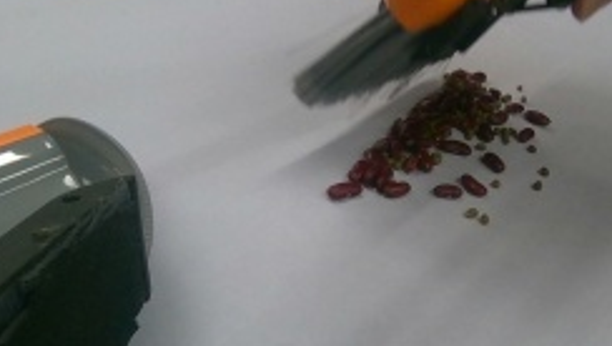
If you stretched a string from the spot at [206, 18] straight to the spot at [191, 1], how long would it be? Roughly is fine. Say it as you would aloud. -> three centimetres
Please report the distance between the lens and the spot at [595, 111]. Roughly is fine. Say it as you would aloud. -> thirty-five centimetres
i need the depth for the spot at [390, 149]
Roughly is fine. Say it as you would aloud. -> twenty-nine centimetres
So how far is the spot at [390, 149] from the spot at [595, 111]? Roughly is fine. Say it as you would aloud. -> seventeen centimetres
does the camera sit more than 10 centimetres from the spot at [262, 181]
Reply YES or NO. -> YES
